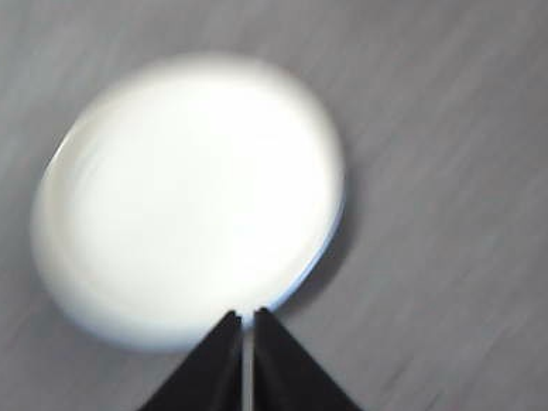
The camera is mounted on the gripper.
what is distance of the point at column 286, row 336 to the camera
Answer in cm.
11.0 cm, roughly.
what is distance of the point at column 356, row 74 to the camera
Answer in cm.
52.5 cm, roughly.
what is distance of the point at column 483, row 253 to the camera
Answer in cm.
42.2 cm, roughly.
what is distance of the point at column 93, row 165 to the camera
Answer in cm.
47.3 cm, roughly.
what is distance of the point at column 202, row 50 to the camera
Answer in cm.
55.4 cm, roughly.
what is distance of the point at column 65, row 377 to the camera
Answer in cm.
39.3 cm, roughly.
